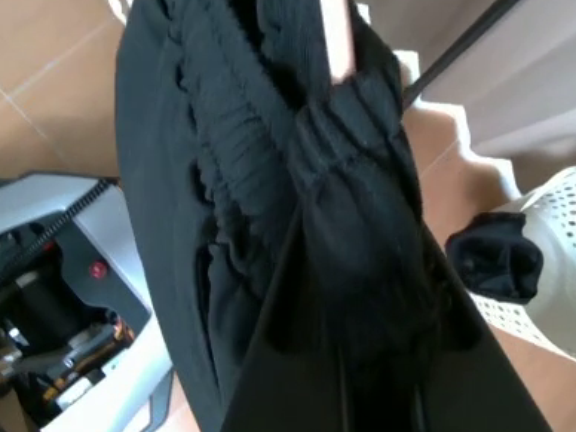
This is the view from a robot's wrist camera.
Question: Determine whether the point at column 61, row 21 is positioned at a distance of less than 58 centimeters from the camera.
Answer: nope

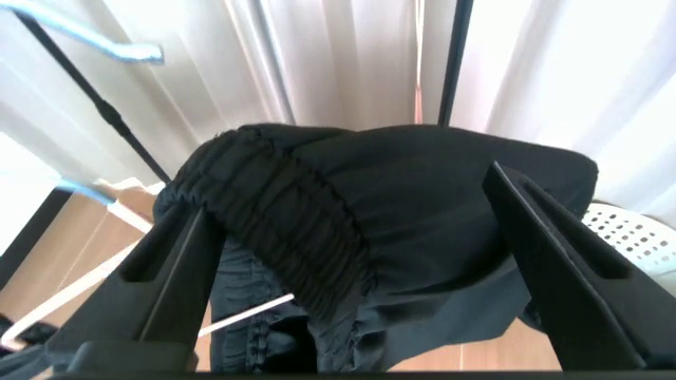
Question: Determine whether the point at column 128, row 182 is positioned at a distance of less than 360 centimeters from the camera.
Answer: yep

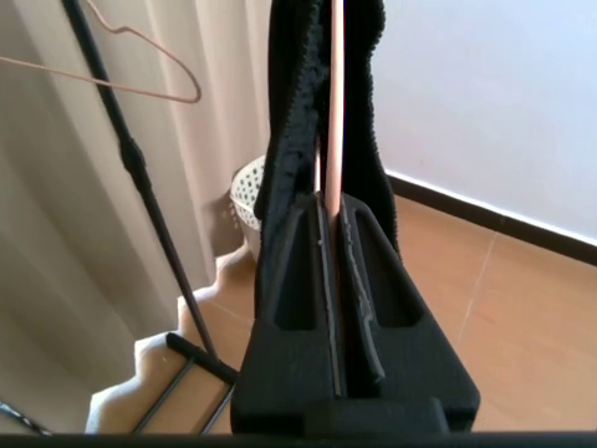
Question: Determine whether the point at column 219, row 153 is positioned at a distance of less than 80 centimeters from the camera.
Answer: nope

